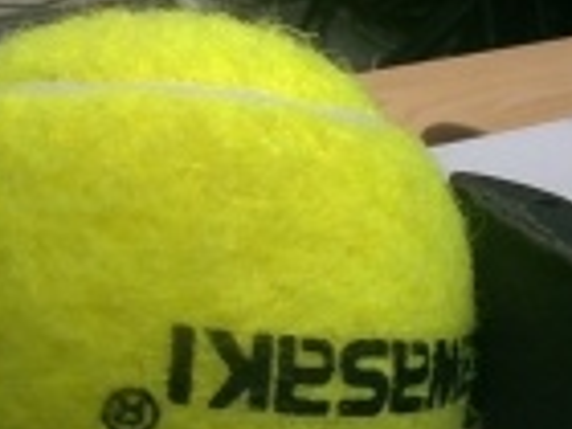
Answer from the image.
**Question:** Distance of the point at column 283, row 292 relative to the yellow tennis ball at pixel column 157, row 320? Answer in cm. Number only.
**Answer:** 1.2

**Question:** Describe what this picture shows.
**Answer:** A close-up of a fuzzy yellow tennis ball with upside-down black lettering, next to a dark object, with a white surface and a light wooden surface behind.

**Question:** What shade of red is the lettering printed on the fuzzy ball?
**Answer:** It's black, not red.

**Question:** What's the depth of the yellow tennis ball at pixel column 157, row 320 in this frame? Answer in cm. Number only.
**Answer:** 7.9

**Question:** What's the z-distance of the point at column 87, row 140 from the camera? Answer in cm. Number only.
**Answer:** 8.1

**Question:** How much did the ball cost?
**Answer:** Can't tell from the photo.

